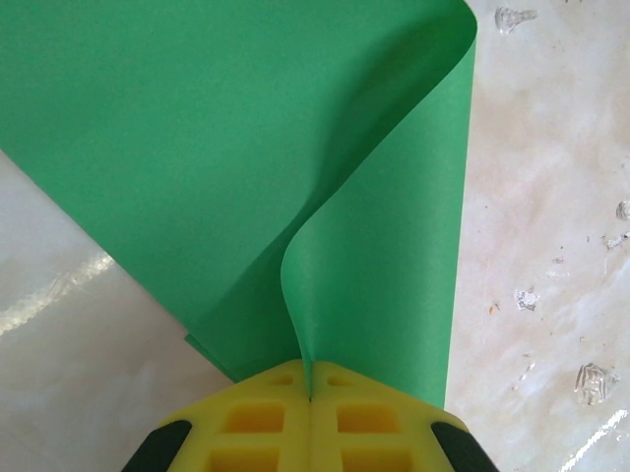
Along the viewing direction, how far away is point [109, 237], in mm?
About 80 mm.
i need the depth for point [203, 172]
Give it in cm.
Around 8.4 cm.
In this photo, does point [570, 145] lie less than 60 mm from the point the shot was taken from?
No.
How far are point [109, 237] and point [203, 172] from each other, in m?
It comes to 0.024 m.
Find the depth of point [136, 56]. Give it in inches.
Somewhere near 3.1 in.
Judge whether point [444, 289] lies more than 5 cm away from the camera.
Yes.
